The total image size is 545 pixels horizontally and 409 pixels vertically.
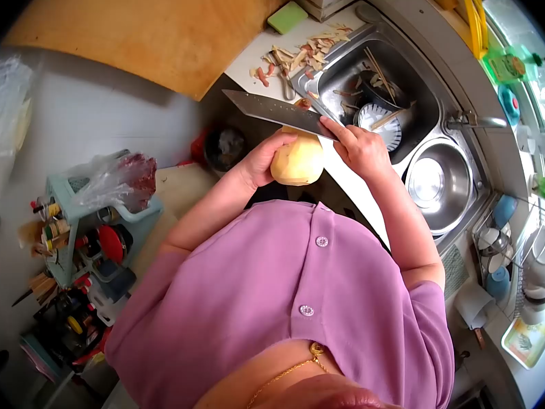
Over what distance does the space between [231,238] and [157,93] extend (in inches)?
23.45

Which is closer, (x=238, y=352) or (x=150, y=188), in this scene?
(x=238, y=352)

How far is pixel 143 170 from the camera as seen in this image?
1.740 ft

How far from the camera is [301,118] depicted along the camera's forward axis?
0.29 metres

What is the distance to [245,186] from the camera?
1.171 feet

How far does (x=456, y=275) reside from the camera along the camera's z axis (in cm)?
56.0

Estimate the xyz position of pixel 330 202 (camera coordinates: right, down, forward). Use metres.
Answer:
(0.346, -0.016, 1.233)

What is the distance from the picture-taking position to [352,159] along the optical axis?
316 millimetres

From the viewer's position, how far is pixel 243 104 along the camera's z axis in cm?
25.2

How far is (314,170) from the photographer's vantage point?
32.5cm

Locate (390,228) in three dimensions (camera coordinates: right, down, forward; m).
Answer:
(0.211, 0.041, 0.331)

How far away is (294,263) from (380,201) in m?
0.20

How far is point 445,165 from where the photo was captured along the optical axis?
0.57m

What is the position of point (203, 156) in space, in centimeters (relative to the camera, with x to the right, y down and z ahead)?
(-38.4, -26.8, 110.4)

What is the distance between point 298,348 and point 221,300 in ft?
0.28

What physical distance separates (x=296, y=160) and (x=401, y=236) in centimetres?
22.4

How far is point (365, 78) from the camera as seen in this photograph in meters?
0.58

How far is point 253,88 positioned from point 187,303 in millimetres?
532

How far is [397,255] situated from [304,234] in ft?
0.66
